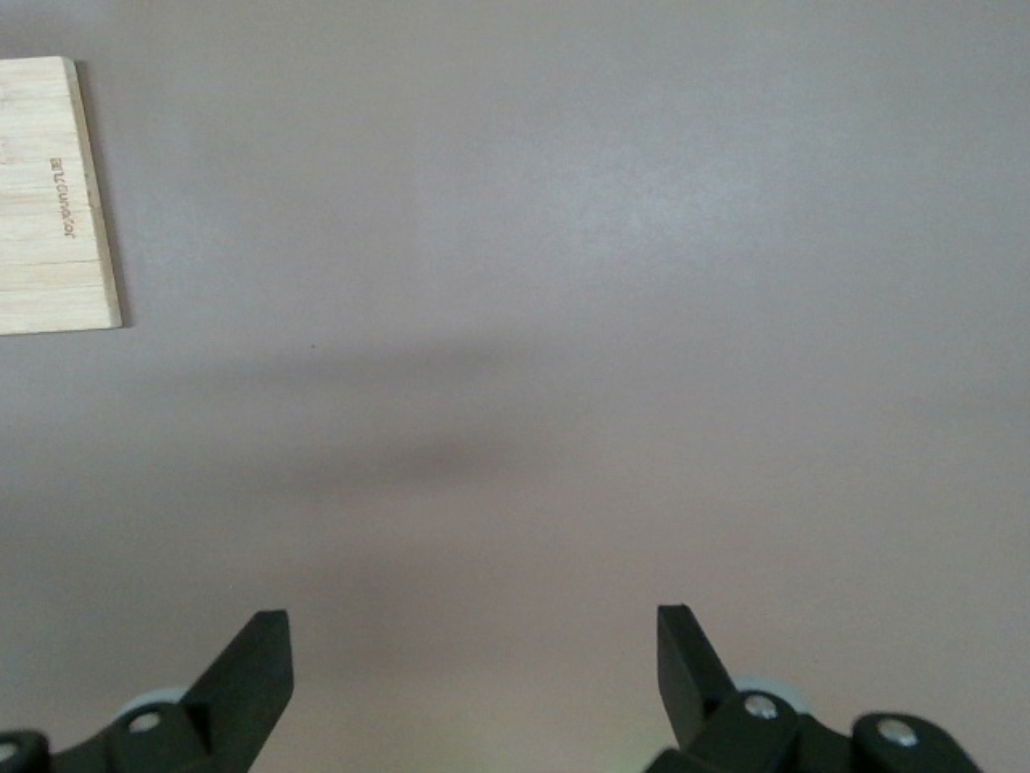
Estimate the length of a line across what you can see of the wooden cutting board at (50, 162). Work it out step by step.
Physical span ≈ 23.8 cm
Endpoints: (44, 59), (60, 329)
Span in pixels = √((60 − 44)² + (329 − 59)²) = 270 px
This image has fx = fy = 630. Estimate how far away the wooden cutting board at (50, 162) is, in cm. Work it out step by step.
Distance from the camera = focal length × physical span / span in pixels = 630 × 23.8 / 270 = 55.5 cm
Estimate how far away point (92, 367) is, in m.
0.611
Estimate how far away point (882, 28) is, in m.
0.525
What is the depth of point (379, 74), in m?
0.547
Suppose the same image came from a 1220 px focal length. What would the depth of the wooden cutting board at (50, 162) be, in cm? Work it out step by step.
Distance from the camera = focal length × physical span / span in pixels = 1220 × 23.8 / 270 = 107.5 cm
